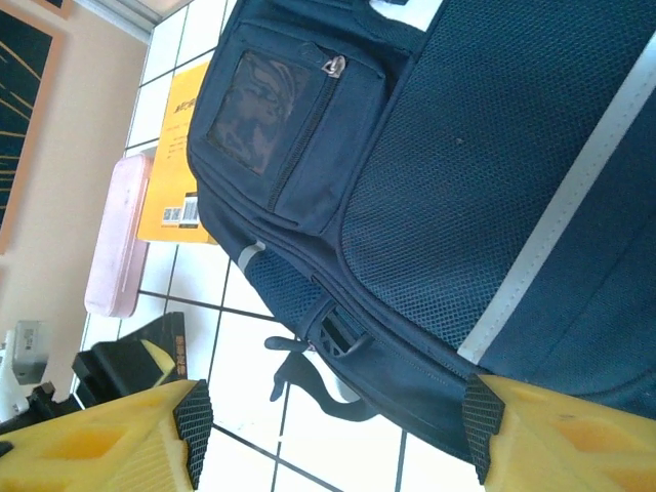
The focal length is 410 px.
Tell me the distance between the camera and the pink case near (x=118, y=240).
A. 275 millimeters
B. 485 millimeters
Answer:
B. 485 millimeters
What is the direct line distance between the yellow book near (x=175, y=132) and the pink case near (x=118, y=240)?
A. 67 millimeters
B. 147 millimeters
Answer:
B. 147 millimeters
Estimate depth: the yellow book near (x=175, y=132).
A. 824 millimeters
B. 472 millimeters
Answer:
B. 472 millimeters
what is distance between the surface at (x=501, y=192) and the surface at (x=472, y=205)
Roughly is fine.
Answer:
14 millimeters.
Measure the surface at (x=157, y=133) to the surface at (x=62, y=114), straight line.
A. 317 millimeters
B. 161 millimeters
C. 82 millimeters
D. 626 millimeters
Answer:
B. 161 millimeters
please estimate depth for the surface at (x=472, y=205)
A. 348 millimeters
B. 94 millimeters
C. 180 millimeters
D. 49 millimeters
Answer:
C. 180 millimeters
Which one's further back, the surface at (x=521, y=70) or the surface at (x=272, y=407)?
A. the surface at (x=272, y=407)
B. the surface at (x=521, y=70)
Answer:
A. the surface at (x=272, y=407)
